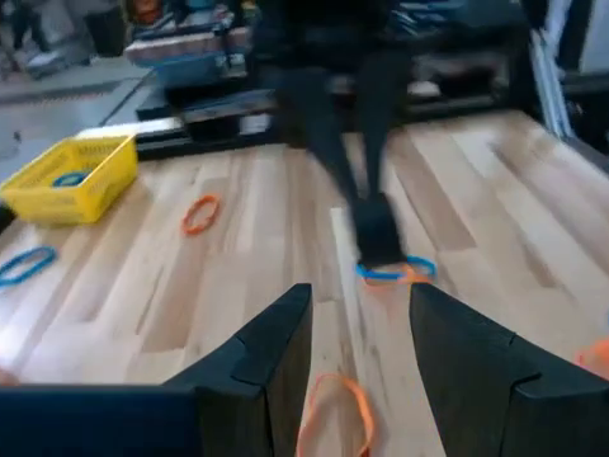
### Estimate how far the surface at column 9, row 92 lies from the surface at column 85, row 27 in the physical scene. Report lengths in mm.
1221

### how about the surface at column 509, row 251, is it farther than 600 mm from the camera
Nope.

### Compared to the surface at column 149, row 293, how much farther from the lens is the surface at column 9, row 92 (mm)?
4310

### Estimate the camera's range to the surface at column 91, row 104. Report lengths in mm.
3966

### Along the viewing direction, how far away is the surface at column 1, row 298 (mm)?
422

### The surface at column 85, row 27 is how far from the camera (mm)?
5189

